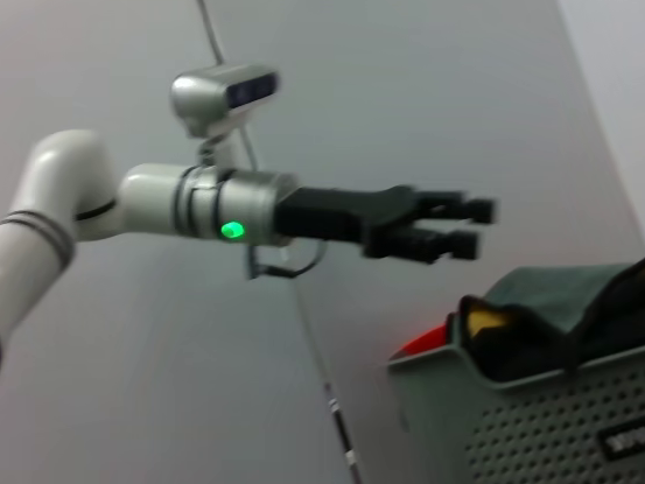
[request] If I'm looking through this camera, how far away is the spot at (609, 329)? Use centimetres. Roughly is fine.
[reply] ~49 centimetres
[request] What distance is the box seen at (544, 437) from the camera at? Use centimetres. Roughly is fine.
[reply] ~50 centimetres
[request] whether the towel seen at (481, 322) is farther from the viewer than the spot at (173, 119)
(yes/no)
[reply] No
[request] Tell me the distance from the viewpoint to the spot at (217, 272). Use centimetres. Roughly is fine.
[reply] ~75 centimetres
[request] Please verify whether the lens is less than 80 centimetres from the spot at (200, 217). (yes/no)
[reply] Yes
